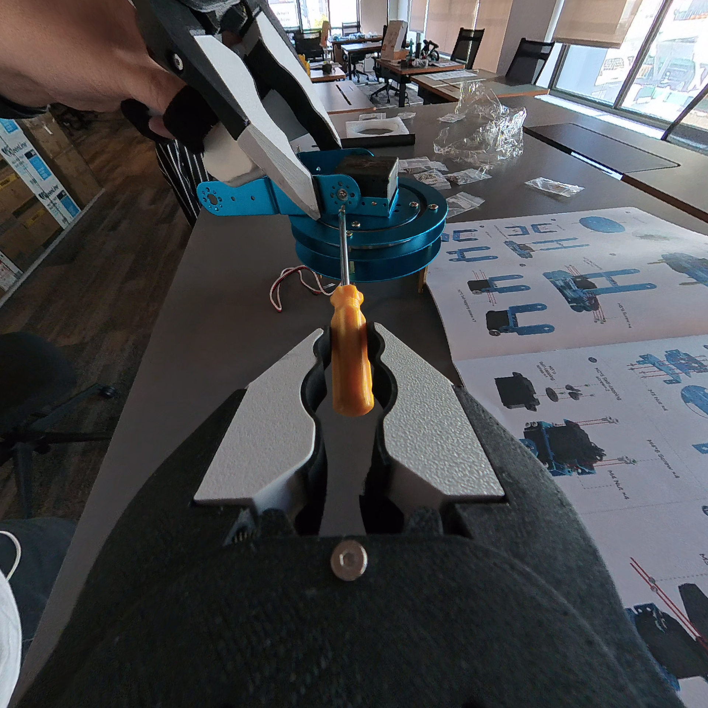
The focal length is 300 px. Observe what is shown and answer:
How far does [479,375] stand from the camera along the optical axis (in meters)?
0.208

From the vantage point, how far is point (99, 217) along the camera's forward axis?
298.6cm

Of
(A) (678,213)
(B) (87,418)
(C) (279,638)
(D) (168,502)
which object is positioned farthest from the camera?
(B) (87,418)

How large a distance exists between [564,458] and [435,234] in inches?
6.38

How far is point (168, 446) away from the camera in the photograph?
0.610 ft

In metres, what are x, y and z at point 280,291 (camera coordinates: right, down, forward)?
(-0.070, -0.060, 0.284)

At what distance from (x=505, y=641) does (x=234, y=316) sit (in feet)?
0.872

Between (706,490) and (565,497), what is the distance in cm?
17.1

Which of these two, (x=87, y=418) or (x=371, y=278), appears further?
(x=87, y=418)

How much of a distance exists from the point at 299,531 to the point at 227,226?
359 millimetres

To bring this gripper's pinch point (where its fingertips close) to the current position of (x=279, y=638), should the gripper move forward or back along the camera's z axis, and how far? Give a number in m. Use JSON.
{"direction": "back", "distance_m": 0.111}

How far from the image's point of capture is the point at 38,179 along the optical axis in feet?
8.467

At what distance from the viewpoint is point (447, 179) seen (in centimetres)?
43.9

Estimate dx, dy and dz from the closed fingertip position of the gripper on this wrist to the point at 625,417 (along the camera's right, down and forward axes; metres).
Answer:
(0.169, 0.052, 0.030)

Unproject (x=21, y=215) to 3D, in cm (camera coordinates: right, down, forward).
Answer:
(-265.8, -110.5, 237.7)

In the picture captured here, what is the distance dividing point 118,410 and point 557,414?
73.40 inches

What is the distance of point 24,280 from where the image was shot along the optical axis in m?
2.305

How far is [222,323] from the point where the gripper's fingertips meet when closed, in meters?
0.154

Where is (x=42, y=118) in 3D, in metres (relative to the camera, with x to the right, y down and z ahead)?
(-2.864, -2.162, 2.732)

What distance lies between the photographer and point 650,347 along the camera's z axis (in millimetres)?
217

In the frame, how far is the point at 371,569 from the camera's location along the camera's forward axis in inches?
1.94

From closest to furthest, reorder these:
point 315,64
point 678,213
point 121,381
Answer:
point 678,213 → point 121,381 → point 315,64

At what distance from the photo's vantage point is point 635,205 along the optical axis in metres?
0.361

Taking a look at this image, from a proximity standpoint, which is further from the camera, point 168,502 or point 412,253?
point 412,253

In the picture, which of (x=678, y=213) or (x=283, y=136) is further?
(x=678, y=213)

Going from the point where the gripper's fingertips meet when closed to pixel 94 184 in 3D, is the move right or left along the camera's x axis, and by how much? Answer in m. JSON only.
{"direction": "left", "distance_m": 2.847}

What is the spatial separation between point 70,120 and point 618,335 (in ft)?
25.376
